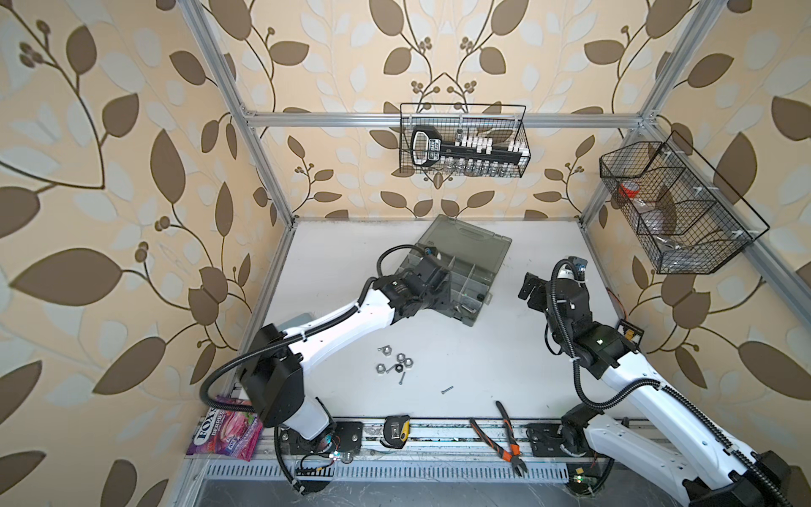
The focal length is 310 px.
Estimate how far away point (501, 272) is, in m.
1.075
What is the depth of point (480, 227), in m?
1.197
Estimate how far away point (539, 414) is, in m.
0.804
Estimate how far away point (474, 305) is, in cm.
95.6
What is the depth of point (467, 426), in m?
0.788
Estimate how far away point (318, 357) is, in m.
0.456
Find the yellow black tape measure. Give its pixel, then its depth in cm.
(394, 426), 74.5 cm
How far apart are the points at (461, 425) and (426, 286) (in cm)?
42.1
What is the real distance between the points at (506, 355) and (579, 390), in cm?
38.7
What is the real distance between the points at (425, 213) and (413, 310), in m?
0.725
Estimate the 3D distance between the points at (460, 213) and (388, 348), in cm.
61.2
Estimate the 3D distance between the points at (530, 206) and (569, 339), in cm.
77.1
